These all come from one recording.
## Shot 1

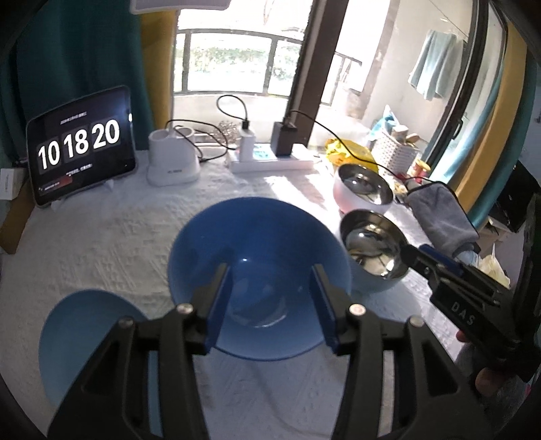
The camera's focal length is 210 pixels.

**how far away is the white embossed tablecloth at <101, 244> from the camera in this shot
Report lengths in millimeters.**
227

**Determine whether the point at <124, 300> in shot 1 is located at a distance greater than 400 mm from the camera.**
nope

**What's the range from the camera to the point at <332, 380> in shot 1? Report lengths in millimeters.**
172

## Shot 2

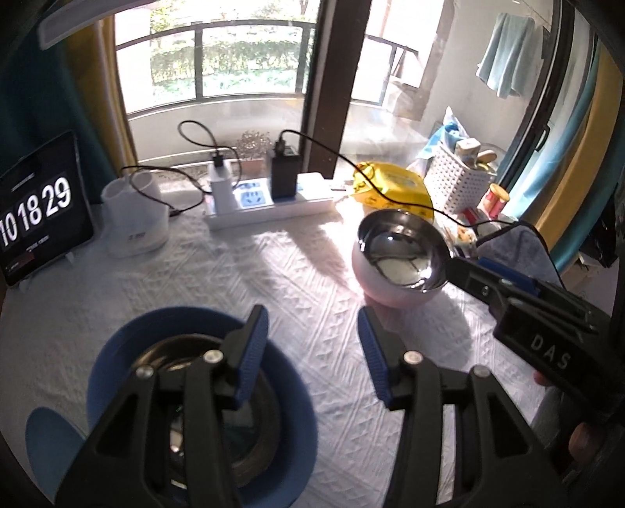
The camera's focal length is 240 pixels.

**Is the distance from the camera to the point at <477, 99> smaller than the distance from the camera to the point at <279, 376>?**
nope

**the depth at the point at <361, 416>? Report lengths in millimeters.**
186

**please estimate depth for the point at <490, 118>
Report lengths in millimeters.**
1361

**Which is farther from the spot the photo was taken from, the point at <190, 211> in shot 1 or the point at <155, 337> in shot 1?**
point at <190, 211> in shot 1

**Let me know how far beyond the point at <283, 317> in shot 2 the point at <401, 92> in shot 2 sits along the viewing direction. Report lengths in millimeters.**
1295

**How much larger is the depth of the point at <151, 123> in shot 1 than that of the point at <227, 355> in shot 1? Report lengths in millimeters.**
160

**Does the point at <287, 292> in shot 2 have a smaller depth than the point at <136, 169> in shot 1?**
yep

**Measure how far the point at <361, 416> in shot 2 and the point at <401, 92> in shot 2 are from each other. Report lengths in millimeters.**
2118

